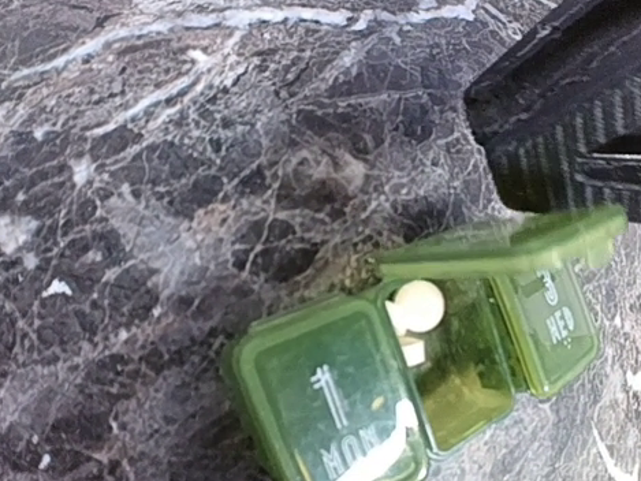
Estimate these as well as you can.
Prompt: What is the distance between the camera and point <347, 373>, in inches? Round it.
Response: 3 in

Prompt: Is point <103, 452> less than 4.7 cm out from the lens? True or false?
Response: false

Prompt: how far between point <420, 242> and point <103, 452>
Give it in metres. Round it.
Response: 0.08 m

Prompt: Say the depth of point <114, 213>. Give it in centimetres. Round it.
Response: 9 cm

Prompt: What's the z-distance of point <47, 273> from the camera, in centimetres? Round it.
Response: 8 cm

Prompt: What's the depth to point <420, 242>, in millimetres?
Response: 103 mm

